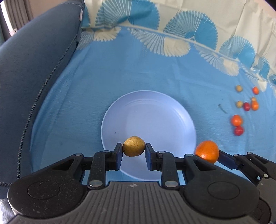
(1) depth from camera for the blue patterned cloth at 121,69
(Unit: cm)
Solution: It's 34.0 cm away.
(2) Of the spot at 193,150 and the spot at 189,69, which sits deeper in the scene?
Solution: The spot at 189,69 is further away.
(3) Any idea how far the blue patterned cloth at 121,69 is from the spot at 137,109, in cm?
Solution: The distance is about 13.6 cm.
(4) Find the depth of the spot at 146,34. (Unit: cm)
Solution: About 41.4 cm from the camera.
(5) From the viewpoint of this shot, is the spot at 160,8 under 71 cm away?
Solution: Yes
